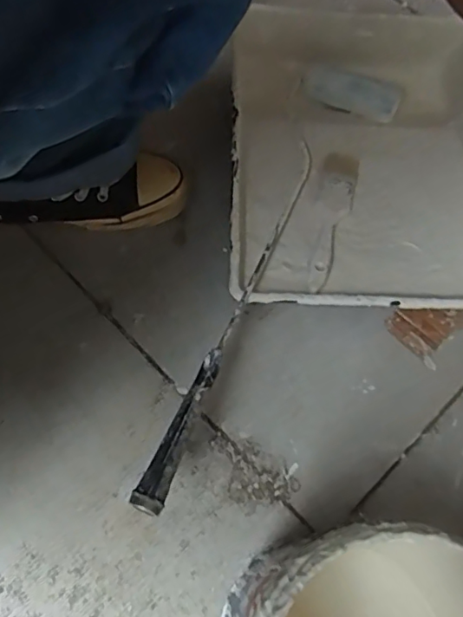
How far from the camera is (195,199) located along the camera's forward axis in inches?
24.17

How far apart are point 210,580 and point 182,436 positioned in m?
0.135

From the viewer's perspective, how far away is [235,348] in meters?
0.549

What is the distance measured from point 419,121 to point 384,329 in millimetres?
262

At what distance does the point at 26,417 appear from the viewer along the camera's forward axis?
1.634 feet

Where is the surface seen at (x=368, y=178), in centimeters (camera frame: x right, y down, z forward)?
(15.3, -14.7, 63.3)

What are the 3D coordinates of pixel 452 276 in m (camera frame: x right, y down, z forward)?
(0.223, -0.031, 0.571)

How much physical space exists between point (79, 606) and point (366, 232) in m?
0.457

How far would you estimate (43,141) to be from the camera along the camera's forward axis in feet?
0.961

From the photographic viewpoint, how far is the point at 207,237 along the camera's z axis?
1.984 ft

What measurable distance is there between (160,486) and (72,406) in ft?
0.456

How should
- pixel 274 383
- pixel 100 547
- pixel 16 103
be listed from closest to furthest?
pixel 16 103, pixel 100 547, pixel 274 383

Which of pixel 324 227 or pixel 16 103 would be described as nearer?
pixel 16 103

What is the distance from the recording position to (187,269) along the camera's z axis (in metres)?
0.589

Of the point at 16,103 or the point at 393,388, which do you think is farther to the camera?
the point at 393,388

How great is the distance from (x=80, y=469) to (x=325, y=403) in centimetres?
24.2

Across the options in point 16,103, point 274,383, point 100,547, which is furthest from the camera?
point 274,383

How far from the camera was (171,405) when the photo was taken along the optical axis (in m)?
0.519

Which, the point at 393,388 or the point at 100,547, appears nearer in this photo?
the point at 100,547

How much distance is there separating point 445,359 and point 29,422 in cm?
42.0

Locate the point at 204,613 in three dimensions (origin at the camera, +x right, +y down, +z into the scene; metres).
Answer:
(-0.023, 0.259, 0.446)

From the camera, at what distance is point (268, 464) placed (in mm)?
503

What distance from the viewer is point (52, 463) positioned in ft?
1.572
